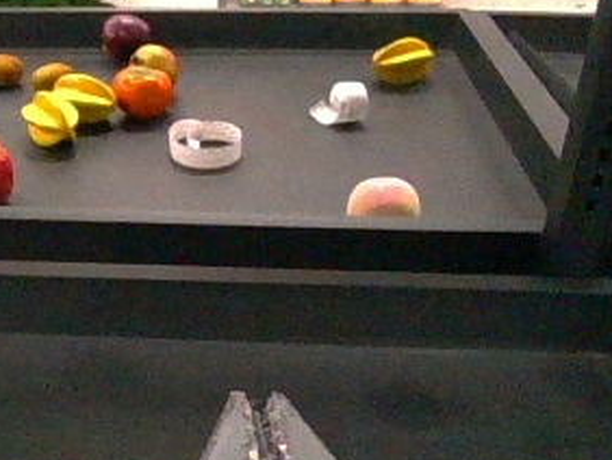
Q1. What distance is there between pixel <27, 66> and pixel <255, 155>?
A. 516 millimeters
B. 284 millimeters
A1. A

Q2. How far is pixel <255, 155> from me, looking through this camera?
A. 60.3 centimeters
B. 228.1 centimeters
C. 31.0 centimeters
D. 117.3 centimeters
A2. D

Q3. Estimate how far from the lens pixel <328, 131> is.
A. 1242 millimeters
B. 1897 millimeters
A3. A

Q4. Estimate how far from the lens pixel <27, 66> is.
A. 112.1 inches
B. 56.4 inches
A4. B

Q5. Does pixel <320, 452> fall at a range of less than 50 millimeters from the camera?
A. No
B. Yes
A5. A

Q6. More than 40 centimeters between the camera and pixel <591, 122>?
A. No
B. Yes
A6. B

